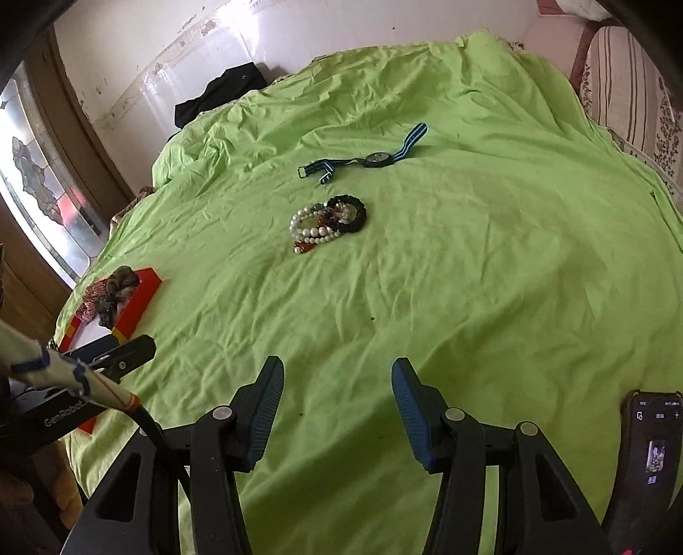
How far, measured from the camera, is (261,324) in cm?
22.6

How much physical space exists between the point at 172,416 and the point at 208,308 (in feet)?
0.401

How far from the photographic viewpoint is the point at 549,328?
0.133 meters

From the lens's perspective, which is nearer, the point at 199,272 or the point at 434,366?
the point at 434,366

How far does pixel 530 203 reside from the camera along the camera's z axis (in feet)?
0.686

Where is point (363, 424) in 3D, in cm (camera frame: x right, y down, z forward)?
(1.5, 7.2, 13.3)

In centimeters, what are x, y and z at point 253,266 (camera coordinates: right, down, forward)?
(-9.2, -3.1, 27.5)

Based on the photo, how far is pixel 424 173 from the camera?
302mm

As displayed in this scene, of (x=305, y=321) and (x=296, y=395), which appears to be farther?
(x=305, y=321)

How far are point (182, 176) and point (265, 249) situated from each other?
1.502 feet

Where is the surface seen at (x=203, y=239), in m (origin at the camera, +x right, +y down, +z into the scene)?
(-0.212, -0.087, 0.372)

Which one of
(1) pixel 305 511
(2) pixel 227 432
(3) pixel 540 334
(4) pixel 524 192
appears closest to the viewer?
(2) pixel 227 432

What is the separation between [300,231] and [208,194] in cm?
37.3

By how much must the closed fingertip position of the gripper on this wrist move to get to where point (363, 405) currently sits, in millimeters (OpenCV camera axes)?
(14, 29, 15)

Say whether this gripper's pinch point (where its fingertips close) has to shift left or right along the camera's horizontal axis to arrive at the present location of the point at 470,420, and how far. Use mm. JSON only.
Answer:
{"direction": "right", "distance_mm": 42}

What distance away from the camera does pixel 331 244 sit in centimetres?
26.9

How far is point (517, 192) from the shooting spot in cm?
22.5

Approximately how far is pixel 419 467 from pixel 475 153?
36.5 cm

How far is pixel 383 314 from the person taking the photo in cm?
19.5

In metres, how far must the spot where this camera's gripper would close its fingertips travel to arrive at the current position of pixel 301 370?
0.065

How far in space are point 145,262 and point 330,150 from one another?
41.1 centimetres

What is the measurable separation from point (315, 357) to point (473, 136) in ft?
1.190

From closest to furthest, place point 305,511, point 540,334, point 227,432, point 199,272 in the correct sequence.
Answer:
point 227,432 < point 305,511 < point 540,334 < point 199,272

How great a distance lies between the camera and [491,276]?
17.8cm

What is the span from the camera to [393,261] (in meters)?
0.226

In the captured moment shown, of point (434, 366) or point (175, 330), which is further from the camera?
point (175, 330)

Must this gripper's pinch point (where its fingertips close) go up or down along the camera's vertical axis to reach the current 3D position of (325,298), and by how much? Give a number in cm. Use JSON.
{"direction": "up", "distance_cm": 3.3}
